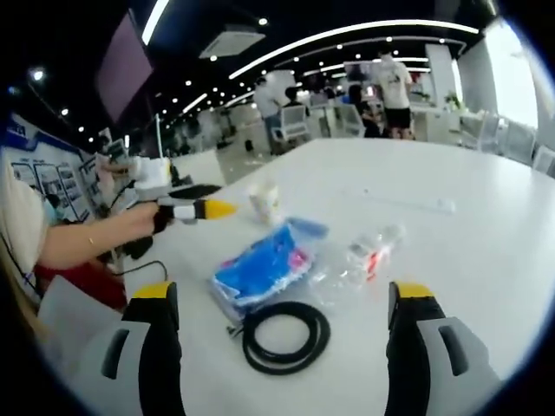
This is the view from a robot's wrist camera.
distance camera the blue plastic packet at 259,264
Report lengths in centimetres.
25.9 centimetres
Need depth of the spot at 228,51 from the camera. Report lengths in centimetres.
247.4 centimetres
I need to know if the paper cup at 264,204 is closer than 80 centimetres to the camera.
yes
